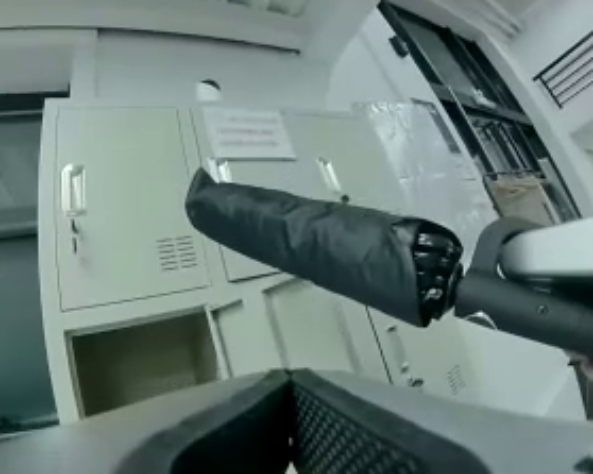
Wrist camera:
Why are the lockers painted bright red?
The lockers aren't bright red; they are a pale greyish-green colour.
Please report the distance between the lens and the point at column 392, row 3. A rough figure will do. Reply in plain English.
The depth of the point at column 392, row 3 is 3706 mm.
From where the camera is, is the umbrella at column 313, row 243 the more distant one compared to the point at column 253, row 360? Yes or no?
no
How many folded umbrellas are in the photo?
Just one.
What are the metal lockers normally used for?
They are normally used for storing belongings securely.
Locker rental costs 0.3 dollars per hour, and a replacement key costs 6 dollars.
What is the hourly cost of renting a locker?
Renting a locker costs 0.3 dollars per hour.
